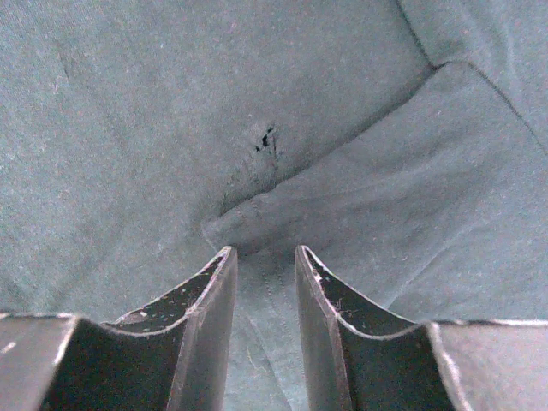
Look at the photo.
how far from the seam ridge at pixel (259, 199) are the gripper tips right now
Answer: 2.5 centimetres.
